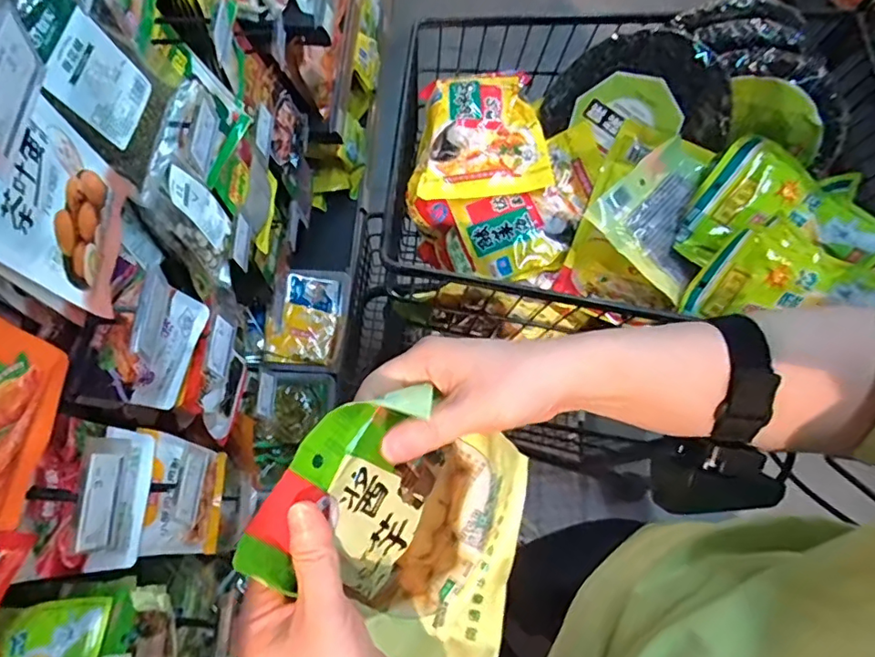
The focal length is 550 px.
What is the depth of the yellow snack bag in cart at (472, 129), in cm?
70.1
